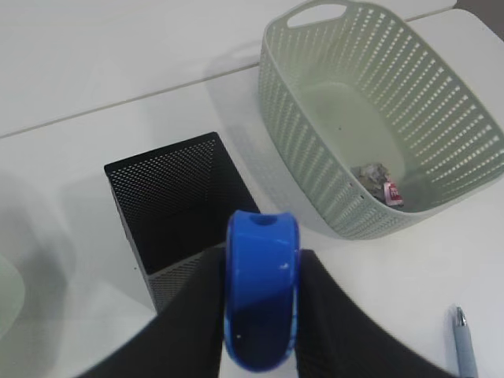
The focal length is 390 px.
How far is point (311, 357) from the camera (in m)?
0.093
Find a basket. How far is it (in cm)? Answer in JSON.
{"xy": [378, 118], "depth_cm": 43.2}
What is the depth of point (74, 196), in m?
0.325
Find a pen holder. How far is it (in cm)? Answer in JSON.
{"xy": [169, 198], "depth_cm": 29.2}
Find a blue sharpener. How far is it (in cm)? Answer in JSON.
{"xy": [260, 295], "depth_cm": 9.6}
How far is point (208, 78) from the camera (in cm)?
42.1
